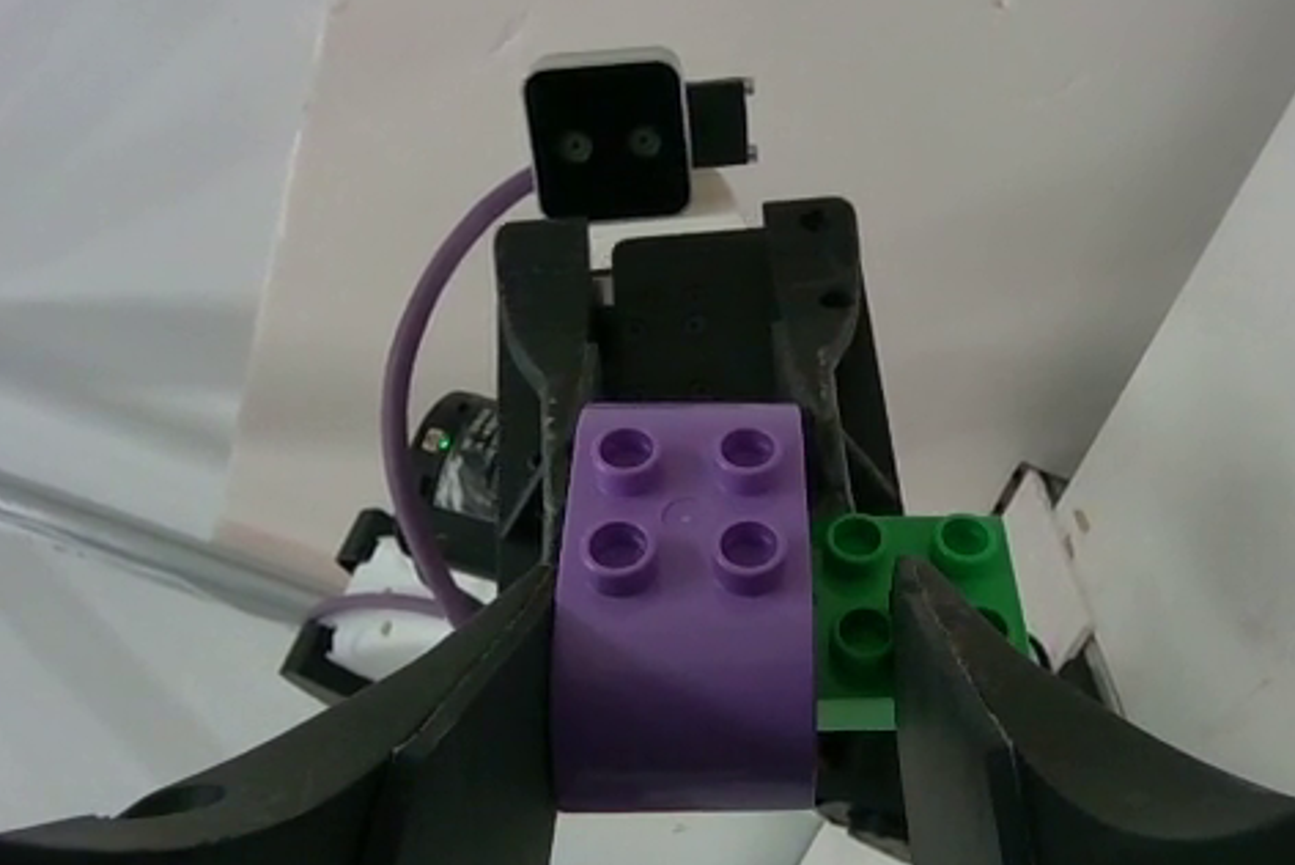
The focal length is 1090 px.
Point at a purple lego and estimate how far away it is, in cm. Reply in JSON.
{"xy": [687, 624], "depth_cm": 13.3}
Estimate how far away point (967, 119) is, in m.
0.684
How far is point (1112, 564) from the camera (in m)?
0.618
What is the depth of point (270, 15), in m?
0.706
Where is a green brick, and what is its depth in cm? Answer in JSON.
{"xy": [857, 550], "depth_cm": 16.0}
